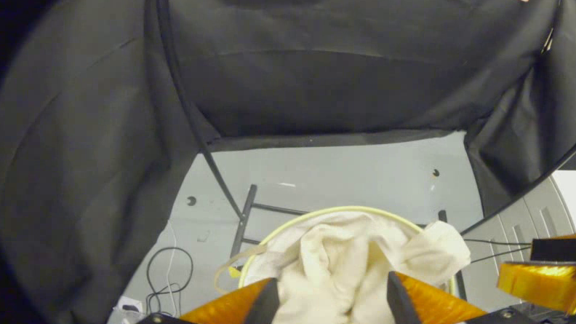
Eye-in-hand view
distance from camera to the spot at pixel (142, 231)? Its depth is about 0.691 meters.
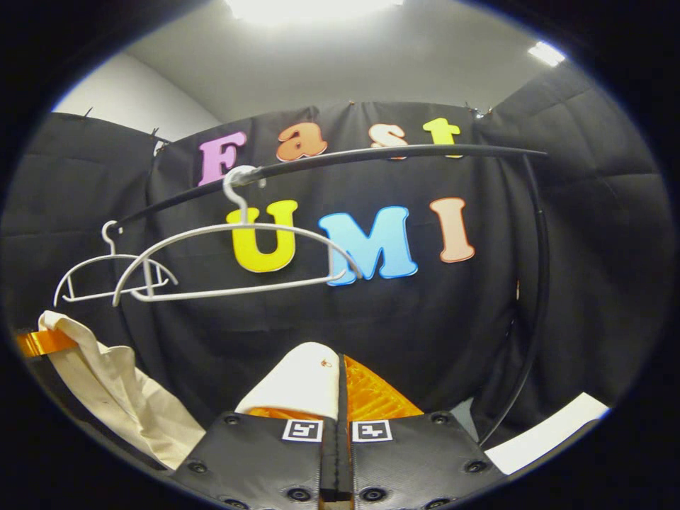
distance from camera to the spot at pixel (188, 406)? Its depth is about 0.763 meters.
